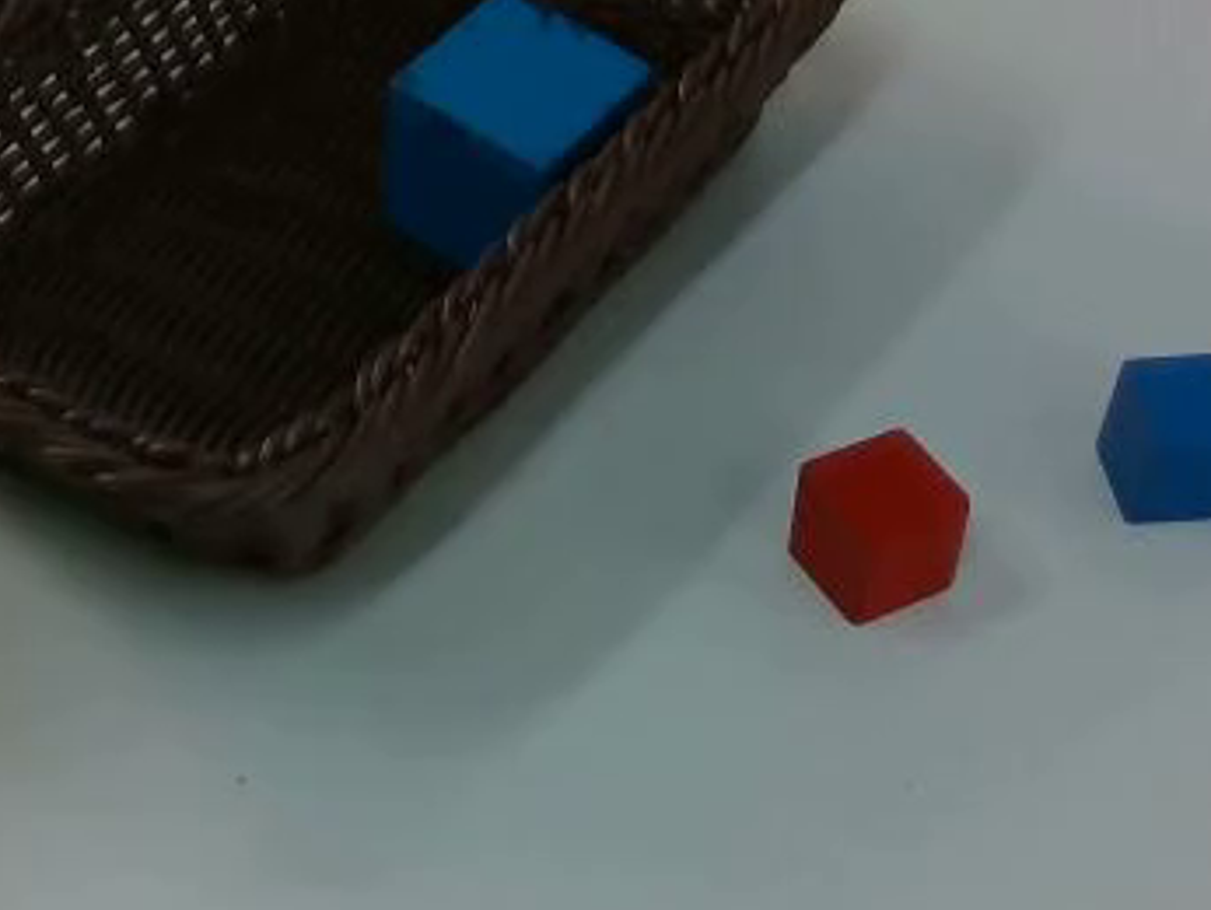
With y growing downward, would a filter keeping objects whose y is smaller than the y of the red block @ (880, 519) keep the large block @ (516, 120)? Yes.
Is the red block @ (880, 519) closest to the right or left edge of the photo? Right.
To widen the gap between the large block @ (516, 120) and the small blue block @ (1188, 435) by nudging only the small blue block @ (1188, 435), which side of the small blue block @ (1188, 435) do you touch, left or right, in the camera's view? Left.
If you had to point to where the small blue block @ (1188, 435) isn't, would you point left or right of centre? Left.
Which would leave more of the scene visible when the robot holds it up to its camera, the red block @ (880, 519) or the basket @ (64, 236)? The red block.
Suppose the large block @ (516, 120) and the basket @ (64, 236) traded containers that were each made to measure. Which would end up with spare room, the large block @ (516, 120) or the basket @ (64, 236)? The large block.
